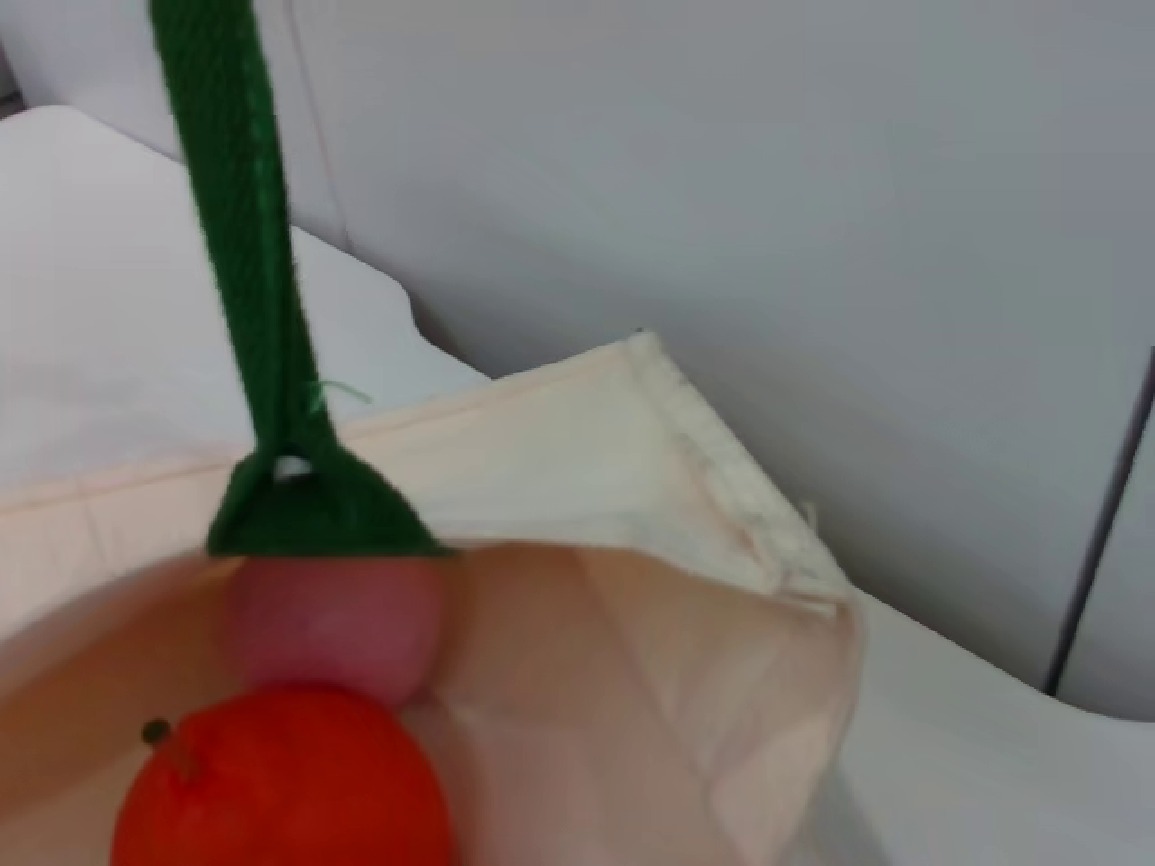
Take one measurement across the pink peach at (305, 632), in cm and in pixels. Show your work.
Physical span ≈ 6.6 cm
Edge pixels: (228, 632), (441, 632)
Span in pixels = 441 − 228 = 213 px
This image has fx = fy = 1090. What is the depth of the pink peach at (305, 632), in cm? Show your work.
Depth = focal length × physical span / span in pixels = 1090 × 6.6 / 213 = 33.8 cm
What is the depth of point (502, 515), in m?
0.38
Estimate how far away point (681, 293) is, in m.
0.40
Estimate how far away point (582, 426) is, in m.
0.42
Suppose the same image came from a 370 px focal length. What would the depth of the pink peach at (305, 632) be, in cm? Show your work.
Depth = focal length × physical span / span in pixels = 370 × 6.6 / 213 = 11.5 cm
